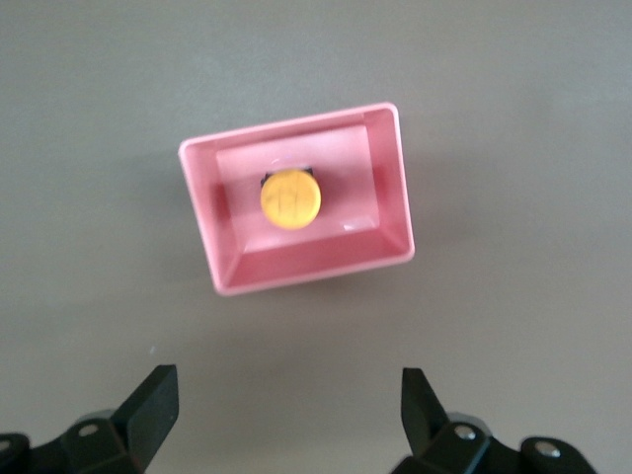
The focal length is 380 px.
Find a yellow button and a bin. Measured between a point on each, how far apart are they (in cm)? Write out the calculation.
Yellow button: at (291, 197), depth ~ 24.7 cm
Bin: at (390, 178), depth ~ 28.6 cm
Offset in the image plane ~ 7.4 cm
Depth offset = 28.6 - 24.7 = 3.9 cm
Total distance = sqrt(offset in the image plane**2 + depth offset**2) = sqrt(7.4**2 + 3.9**2) = 8.4 cm
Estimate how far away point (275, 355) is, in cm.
36.0
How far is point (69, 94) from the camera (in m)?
0.295
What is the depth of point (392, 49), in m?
0.304
